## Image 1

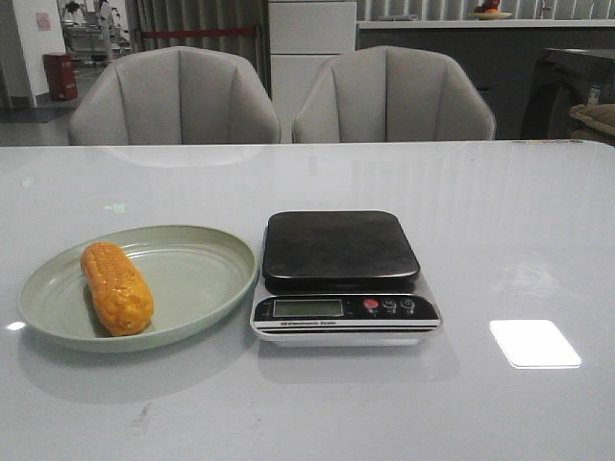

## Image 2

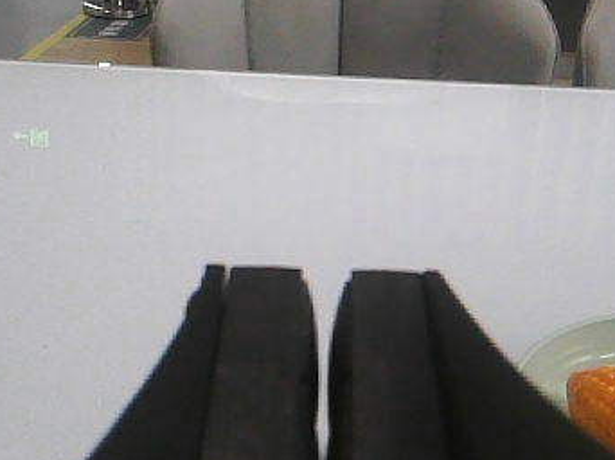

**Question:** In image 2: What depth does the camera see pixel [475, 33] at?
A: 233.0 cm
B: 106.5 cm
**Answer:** B

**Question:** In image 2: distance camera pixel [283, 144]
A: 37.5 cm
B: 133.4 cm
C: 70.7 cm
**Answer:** C

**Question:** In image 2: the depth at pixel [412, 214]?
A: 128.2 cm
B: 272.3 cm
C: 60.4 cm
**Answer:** C

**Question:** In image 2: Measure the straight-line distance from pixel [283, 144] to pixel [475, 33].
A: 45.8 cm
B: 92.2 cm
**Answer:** A

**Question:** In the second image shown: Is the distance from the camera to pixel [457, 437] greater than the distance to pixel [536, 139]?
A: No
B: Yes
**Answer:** A

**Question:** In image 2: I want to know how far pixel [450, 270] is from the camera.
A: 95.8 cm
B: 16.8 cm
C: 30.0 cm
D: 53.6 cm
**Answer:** D

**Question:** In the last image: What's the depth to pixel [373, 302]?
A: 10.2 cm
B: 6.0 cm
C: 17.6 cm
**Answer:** A

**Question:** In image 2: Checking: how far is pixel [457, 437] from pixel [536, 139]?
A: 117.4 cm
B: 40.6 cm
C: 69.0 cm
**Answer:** C

